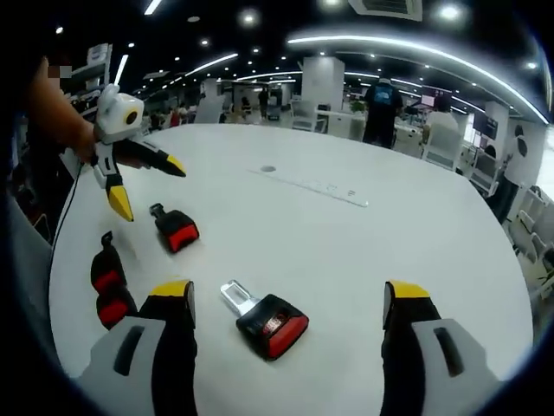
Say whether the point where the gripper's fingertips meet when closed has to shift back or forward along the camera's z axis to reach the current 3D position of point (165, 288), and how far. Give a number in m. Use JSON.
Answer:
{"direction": "back", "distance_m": 0.042}

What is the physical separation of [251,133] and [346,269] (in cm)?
95.7

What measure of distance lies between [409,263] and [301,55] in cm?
606.1

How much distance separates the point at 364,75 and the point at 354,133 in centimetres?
330.4

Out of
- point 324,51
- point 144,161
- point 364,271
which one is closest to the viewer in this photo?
point 364,271

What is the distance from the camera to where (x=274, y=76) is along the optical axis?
4.906 m

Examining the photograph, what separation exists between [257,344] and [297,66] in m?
6.219

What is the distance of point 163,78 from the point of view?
416.1 cm

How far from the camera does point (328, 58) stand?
380.5 centimetres

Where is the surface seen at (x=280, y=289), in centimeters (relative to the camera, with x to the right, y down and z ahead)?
(-0.2, 9.2, 18.6)

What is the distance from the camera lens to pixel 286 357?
0.392 ft

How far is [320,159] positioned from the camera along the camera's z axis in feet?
1.839

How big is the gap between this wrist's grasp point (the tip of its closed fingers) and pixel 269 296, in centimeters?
4.1

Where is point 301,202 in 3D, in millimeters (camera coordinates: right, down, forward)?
(36, -5, 339)

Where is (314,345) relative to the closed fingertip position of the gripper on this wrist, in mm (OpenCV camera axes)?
(25, 66, 3)

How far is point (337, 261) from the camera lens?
218mm

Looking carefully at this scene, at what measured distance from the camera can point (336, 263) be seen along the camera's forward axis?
0.215 m

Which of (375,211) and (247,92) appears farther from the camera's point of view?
(247,92)

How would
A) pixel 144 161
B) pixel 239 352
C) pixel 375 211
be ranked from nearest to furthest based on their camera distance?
pixel 239 352, pixel 144 161, pixel 375 211

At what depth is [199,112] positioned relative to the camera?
1601 mm

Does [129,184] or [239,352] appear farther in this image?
[129,184]

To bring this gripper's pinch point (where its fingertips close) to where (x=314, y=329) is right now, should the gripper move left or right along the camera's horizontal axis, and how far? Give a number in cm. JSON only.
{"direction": "right", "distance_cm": 2.6}

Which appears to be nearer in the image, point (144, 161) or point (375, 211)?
point (144, 161)

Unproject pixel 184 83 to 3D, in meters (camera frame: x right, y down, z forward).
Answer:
(-3.382, -4.205, 4.633)

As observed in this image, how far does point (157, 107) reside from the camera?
15.090 feet

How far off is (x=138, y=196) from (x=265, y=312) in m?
0.440

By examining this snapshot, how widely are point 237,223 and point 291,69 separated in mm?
6071
